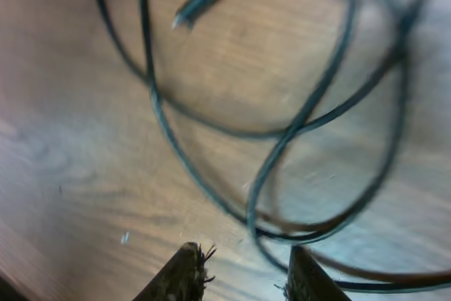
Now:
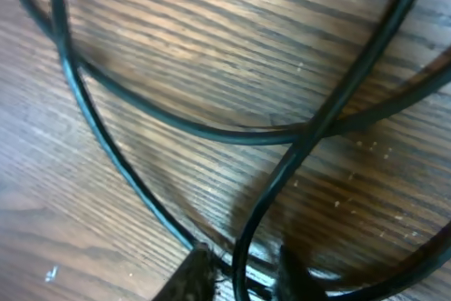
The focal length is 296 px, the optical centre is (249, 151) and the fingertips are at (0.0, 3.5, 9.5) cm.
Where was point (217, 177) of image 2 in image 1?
[239, 162]
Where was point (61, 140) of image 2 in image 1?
[140, 143]
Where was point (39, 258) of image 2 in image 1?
[117, 227]
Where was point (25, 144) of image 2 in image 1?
[115, 147]
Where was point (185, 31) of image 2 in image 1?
[222, 74]
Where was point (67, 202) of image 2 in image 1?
[140, 185]
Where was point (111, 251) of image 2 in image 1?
[168, 217]
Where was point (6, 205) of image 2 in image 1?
[96, 189]
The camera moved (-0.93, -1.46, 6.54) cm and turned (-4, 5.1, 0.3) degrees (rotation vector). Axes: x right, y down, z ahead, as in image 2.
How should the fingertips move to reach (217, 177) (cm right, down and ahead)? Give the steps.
Match in image 1: (239, 162)
Lens distortion: small
Corrected for the turn = (239, 162) rotated by (4, -5.1, -0.3) degrees = (212, 141)
Disparity in y = 141 - 177 = -36 px
Pixels from centre = 141 - 151 = -10 px
Depth = (focal length * move down - pixels from centre * move ahead) / disparity = (296 * (-1.46) - (-10) * 6.54) / (-36) = (-432.16 - (-65.4)) / (-36) = -366.76 / (-36) = 10.2 cm
Right of the camera = (x - centre x) * depth / focal length = (217 - 249) * 10.2 / 296 = -1.1 cm
Down from the camera = (y - centre y) * depth / focal length = (177 - 151) * 10.2 / 296 = 0.9 cm
From the fingertips = (right, down, depth) - fingertips = (-1.1, 0.9, 10.2) - (0.0, 3.5, 9.5) = (-1.1, -2.6, 0.7) cm
Is that point where the fingertips would close? no
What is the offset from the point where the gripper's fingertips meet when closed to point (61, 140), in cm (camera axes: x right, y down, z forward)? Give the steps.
Match in image 1: (140, 143)
Lens distortion: small
Corrected for the turn = (140, 143) rotated by (4, -5.1, -0.3) degrees = (108, 122)
Disparity in x = 108 - 61 = 47 px
Pixels from centre = 108 - 249 = -141 px
Depth = (focal length * move right - pixels from centre * move ahead) / disparity = (296 * (-0.93) - (-141) * 6.54) / 47 = (-275.28 - (-922.14)) / 47 = 646.86 / 47 = 13.8 cm
Right of the camera = (x - centre x) * depth / focal length = (61 - 249) * 13.8 / 296 = -8.8 cm
Down from the camera = (y - centre y) * depth / focal length = (140 - 151) * 13.8 / 296 = -0.5 cm
From the fingertips = (right, down, depth) - fingertips = (-8.8, -0.5, 13.8) - (0.0, 3.5, 9.5) = (-8.8, -4.0, 4.3) cm
Is that point where the fingertips would close? no
